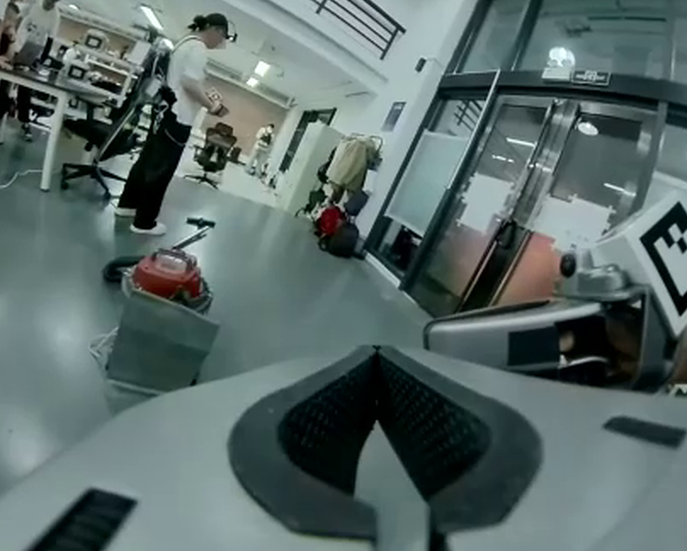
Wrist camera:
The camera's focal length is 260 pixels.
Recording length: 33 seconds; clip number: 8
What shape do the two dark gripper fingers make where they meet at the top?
A pointed arch
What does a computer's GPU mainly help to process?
Graphics
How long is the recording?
33 seconds
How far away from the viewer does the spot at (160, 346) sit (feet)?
approximately 2.4 feet
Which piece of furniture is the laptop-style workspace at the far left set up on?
A white-legged table
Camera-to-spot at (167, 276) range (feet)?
approximately 2.5 feet
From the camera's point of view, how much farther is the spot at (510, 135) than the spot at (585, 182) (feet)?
approximately 1.7 feet
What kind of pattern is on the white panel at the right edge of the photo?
Black-and-white blocky marker pattern
